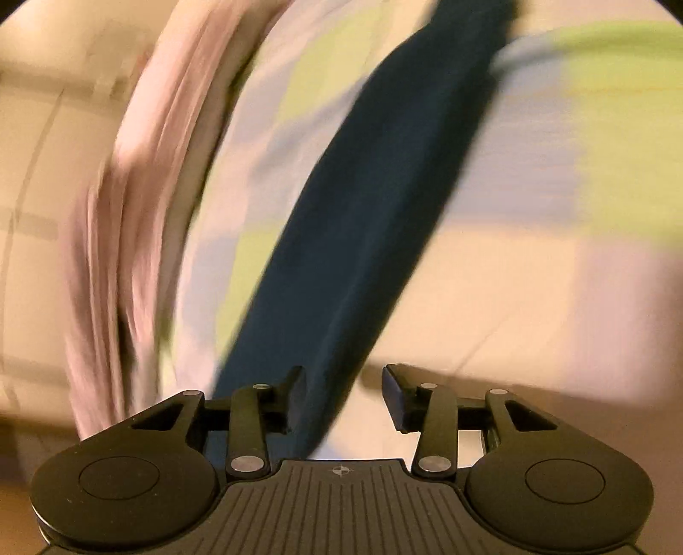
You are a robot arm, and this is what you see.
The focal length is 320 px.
Input: Tell me how far it is between the point at (437, 121) and the point at (608, 287). Use mm.
Output: 113
Input: depth of the point at (438, 313)
Use mm.
Output: 147
Input: What's the depth to the point at (442, 84), in mm?
Output: 130
Input: Can you see whether the point at (437, 121) or the point at (608, 287) is farther from the camera?
Output: point at (437, 121)
Input: I need to know: is the point at (525, 259) over 50 millimetres from the camera? (Y/N)
Output: Y.
